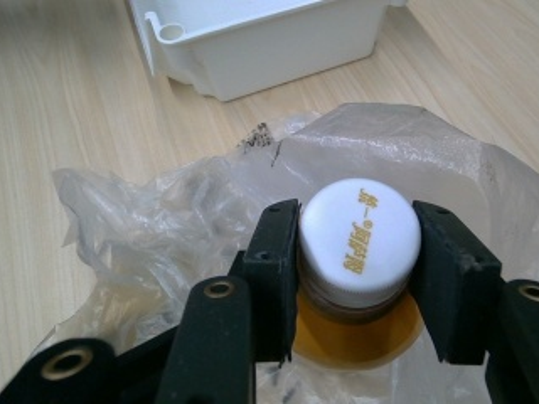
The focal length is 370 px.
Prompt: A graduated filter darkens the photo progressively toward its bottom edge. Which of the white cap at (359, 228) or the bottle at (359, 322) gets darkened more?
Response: the bottle

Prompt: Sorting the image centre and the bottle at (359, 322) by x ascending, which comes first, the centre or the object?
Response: the centre

